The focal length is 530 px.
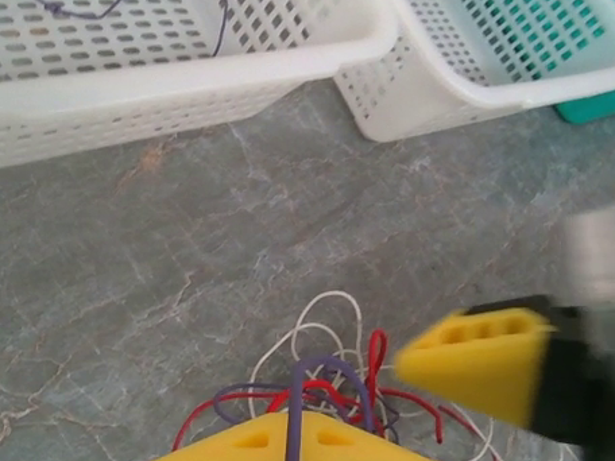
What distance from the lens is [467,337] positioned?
8.89 inches

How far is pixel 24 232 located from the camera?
249 mm

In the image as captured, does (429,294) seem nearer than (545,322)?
No

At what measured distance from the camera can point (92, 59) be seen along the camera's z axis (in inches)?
11.87

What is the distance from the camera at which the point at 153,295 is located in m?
0.27

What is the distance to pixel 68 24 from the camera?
0.996 feet

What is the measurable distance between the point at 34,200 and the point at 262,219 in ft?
0.41

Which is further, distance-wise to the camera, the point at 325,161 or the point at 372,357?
the point at 325,161

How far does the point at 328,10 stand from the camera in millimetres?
300

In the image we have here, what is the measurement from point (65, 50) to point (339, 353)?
23.3 cm

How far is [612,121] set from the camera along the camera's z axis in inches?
23.35

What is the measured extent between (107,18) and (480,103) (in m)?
0.23

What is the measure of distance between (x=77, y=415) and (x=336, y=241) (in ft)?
0.59

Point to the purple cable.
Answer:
(336,364)

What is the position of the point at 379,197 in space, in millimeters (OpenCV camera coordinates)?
(50, -23, 373)

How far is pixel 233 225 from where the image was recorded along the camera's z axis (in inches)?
12.08

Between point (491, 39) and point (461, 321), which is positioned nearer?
point (461, 321)

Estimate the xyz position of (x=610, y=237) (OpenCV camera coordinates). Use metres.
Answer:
(0.081, 0.002, 0.145)
